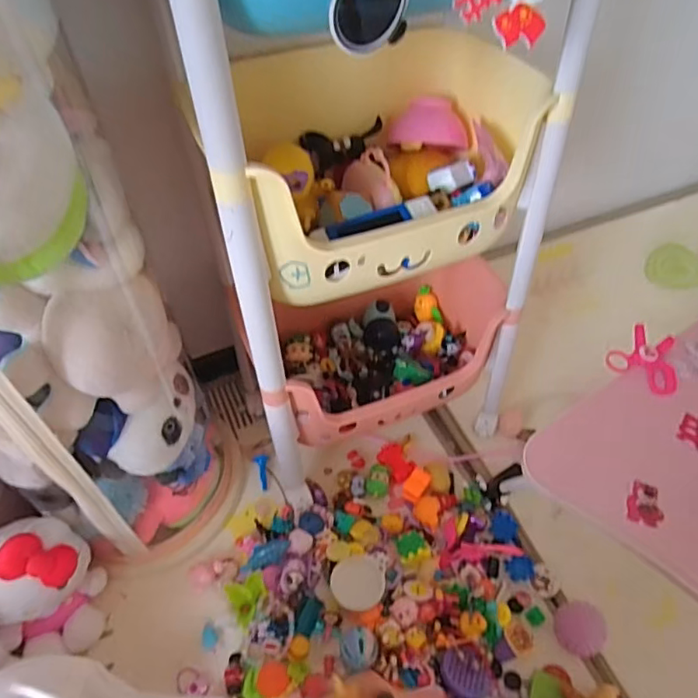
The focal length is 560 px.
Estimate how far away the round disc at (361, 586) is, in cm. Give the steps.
Endpoints: (357, 554), (357, 612)
Real size ≈ 7.8 cm
Size in the image = 612 - 554 = 58 px
Depth = focal length × real size / size in the image = 560 × 7.8 / 58 = 75.3 cm
